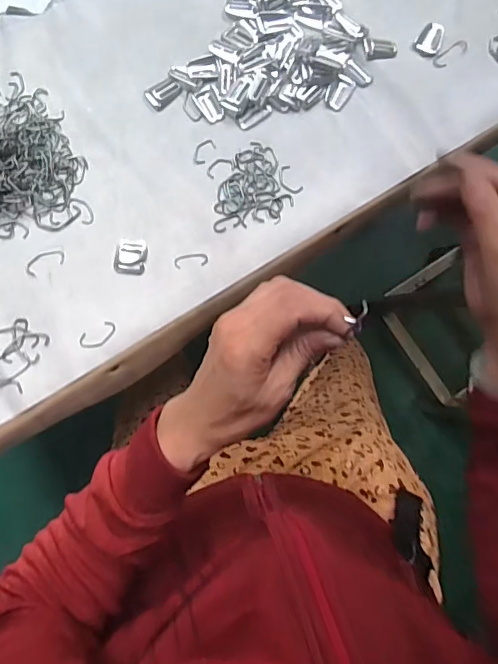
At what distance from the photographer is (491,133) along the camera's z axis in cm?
52.5

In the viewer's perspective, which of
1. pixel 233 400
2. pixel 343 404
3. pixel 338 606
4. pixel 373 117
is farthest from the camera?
pixel 343 404

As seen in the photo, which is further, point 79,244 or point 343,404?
point 343,404

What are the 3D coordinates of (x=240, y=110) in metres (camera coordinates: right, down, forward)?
(-0.009, -0.243, 0.481)

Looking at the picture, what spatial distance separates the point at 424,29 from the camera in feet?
1.72

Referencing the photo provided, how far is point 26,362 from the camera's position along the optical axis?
0.45 meters

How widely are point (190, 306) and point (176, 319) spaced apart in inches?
0.77

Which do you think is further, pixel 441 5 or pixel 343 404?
pixel 343 404

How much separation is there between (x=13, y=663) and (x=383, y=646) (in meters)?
0.20

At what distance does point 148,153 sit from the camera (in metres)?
0.47

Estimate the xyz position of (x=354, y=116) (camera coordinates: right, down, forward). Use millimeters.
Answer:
(116, -243, 514)

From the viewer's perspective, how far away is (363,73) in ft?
1.67

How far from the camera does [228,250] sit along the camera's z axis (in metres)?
0.49

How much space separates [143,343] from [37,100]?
29.1 cm

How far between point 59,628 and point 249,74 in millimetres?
504

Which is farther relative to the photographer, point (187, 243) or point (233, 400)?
point (187, 243)

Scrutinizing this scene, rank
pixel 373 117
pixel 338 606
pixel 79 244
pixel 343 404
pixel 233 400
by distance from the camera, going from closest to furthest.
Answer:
1. pixel 233 400
2. pixel 338 606
3. pixel 79 244
4. pixel 373 117
5. pixel 343 404

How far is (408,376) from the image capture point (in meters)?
1.24

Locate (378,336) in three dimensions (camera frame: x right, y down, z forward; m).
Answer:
(0.305, -0.009, 1.258)

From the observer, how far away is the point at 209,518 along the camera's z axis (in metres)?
0.48

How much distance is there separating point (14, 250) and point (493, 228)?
1.362 feet

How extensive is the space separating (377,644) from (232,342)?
174 mm

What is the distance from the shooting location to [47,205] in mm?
452
